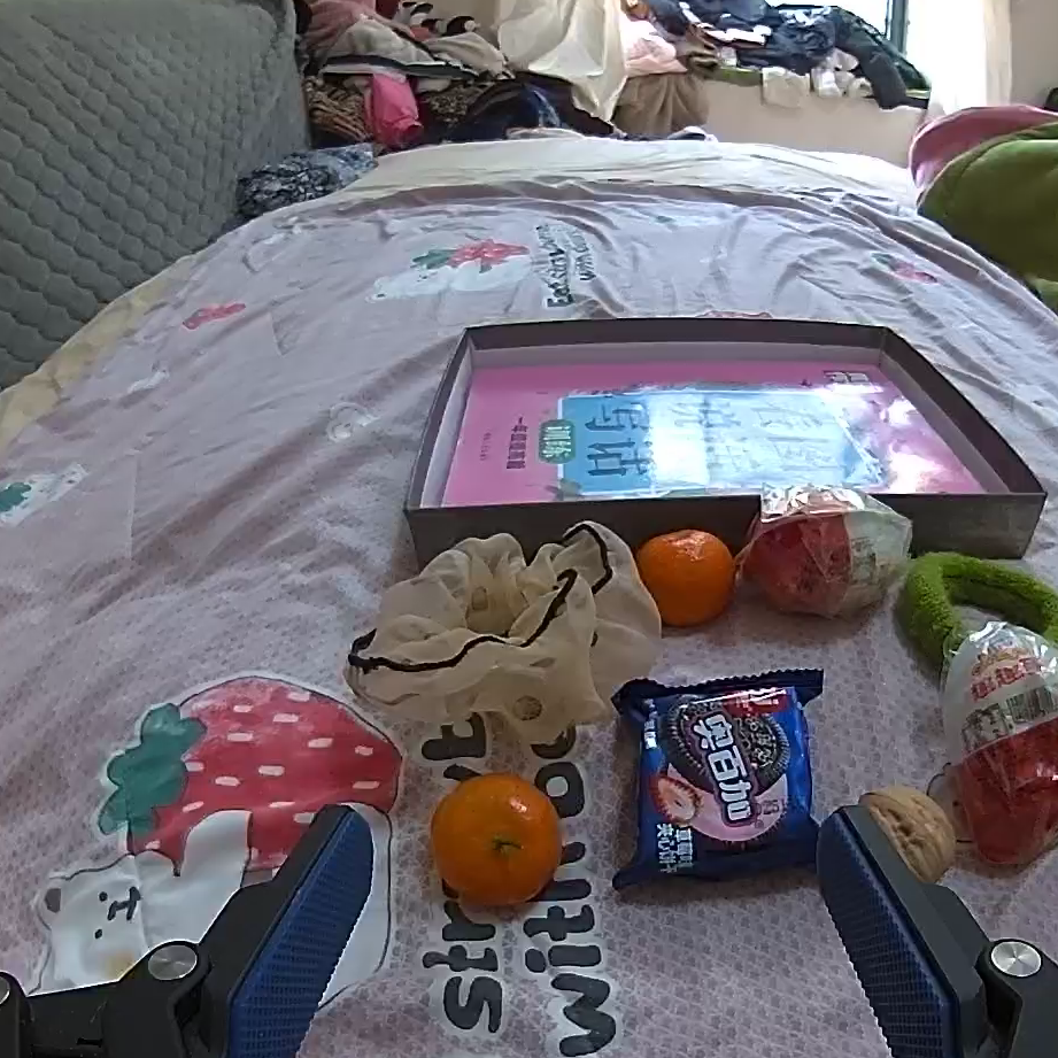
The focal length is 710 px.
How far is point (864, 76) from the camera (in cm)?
210.3
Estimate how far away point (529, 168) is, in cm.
111.6
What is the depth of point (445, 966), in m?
0.18
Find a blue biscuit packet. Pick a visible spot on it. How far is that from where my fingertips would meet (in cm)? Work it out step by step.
Where the fingertips would meet: at (600, 813), depth ~ 13.1 cm
Blue biscuit packet: at (724, 749), depth ~ 20.8 cm
Ahead = object depth - fingertip depth = 20.8 - 13.1 = 7.7 cm
Right of the fingertips ~ 3.7 cm
Down from the fingertips ~ 0.1 cm
Distance = sqrt(ahead**2 + right**2 + down**2) = sqrt(7.7**2 + 3.7**2 + 0.1**2) = 8.5 cm
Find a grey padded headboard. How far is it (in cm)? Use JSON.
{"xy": [105, 147], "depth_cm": 66.6}
